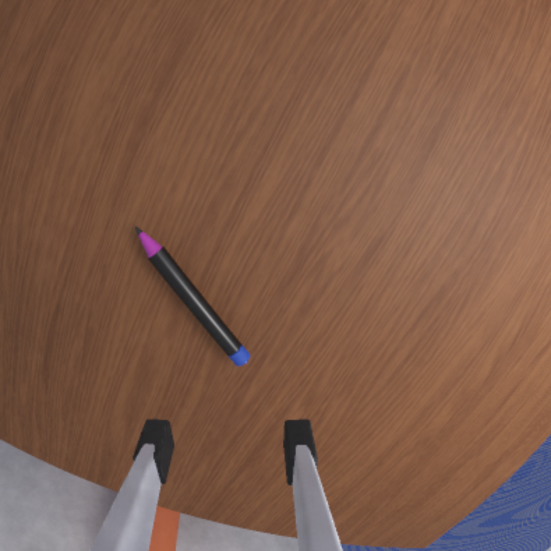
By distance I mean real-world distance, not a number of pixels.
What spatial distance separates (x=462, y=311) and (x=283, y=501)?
10.59 inches

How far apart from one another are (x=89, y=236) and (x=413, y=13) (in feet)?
0.885

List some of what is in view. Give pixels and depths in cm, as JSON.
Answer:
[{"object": "marker", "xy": [193, 299], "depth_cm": 23.0}]

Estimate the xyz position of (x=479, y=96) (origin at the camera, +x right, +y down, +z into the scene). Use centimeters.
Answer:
(14.7, -13.0, 20.8)

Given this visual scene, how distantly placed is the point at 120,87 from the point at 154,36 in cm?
3.9

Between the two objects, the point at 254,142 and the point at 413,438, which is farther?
the point at 413,438

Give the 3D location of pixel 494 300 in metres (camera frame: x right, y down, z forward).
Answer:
(0.187, 0.018, 0.266)

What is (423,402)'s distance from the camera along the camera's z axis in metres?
0.298

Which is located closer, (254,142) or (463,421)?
(254,142)

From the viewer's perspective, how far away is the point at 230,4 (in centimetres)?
17.8

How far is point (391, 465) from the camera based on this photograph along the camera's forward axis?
0.327 meters

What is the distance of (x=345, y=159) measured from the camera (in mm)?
219

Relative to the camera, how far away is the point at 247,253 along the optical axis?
0.774 feet

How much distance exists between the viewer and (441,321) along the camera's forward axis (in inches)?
10.55

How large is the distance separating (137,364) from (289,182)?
0.585 feet

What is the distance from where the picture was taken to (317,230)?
235mm

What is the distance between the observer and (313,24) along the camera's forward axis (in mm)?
187

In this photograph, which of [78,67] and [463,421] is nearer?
[78,67]
